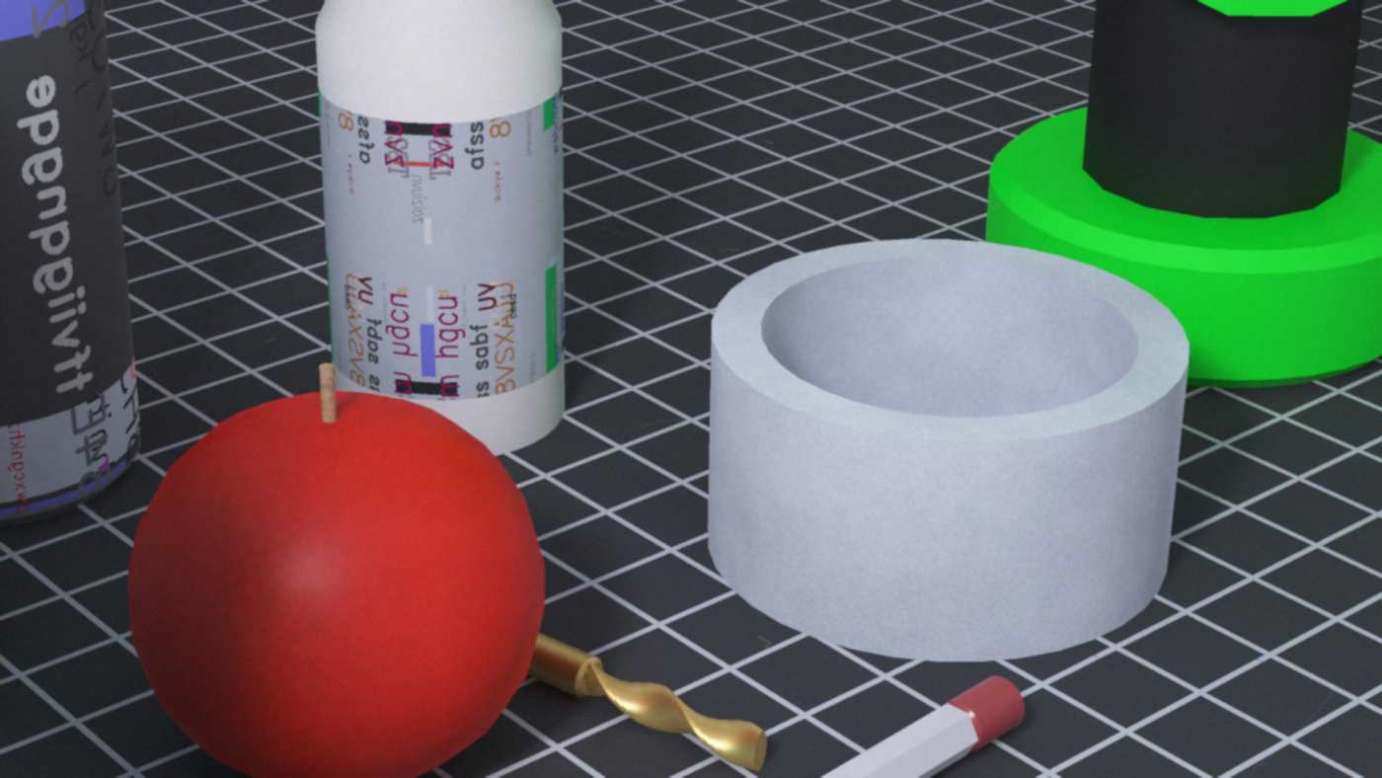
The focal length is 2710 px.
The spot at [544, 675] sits 512 millimetres from the camera.
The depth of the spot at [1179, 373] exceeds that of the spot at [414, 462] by 72 millimetres.
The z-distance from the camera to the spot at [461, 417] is 592 millimetres.
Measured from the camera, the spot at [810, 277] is 570 millimetres away.
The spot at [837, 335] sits 582 millimetres from the camera.
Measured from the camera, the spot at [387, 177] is 568 millimetres away.
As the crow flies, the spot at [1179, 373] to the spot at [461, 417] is 158 millimetres.
